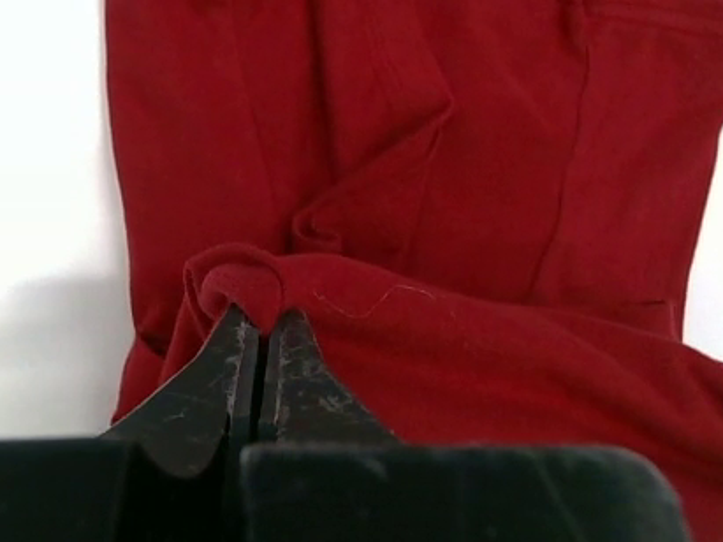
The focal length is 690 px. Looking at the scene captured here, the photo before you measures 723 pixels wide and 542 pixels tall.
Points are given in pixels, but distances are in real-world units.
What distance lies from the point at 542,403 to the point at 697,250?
191 mm

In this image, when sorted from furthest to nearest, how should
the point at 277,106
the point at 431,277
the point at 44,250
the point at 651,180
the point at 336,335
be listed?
the point at 651,180
the point at 431,277
the point at 277,106
the point at 44,250
the point at 336,335

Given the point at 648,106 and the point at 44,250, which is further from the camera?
the point at 648,106

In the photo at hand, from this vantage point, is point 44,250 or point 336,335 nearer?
point 336,335

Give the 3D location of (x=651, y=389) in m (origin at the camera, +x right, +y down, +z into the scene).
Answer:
(0.081, 0.033, 0.201)

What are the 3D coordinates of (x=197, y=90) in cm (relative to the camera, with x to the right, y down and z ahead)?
(-5.8, -6.3, 23.6)

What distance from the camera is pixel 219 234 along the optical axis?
9.22 inches

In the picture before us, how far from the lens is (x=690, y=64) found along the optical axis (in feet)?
1.08

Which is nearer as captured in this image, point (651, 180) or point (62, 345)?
point (62, 345)

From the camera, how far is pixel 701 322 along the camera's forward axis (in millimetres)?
341

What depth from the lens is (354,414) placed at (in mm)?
89

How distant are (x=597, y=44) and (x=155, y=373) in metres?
0.23

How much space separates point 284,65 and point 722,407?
18.0cm

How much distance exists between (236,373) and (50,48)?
0.568 feet

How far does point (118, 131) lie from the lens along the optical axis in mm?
229

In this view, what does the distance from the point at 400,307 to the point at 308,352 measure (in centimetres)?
6.0

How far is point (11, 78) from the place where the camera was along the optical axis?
217 millimetres

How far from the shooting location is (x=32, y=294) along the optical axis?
0.22 metres

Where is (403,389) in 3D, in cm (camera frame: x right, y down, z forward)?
(1.0, 3.0, 17.8)

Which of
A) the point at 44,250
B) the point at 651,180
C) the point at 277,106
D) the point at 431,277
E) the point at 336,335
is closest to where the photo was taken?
the point at 336,335

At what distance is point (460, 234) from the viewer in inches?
10.78

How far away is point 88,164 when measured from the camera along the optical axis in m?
0.23

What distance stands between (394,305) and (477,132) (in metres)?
0.13
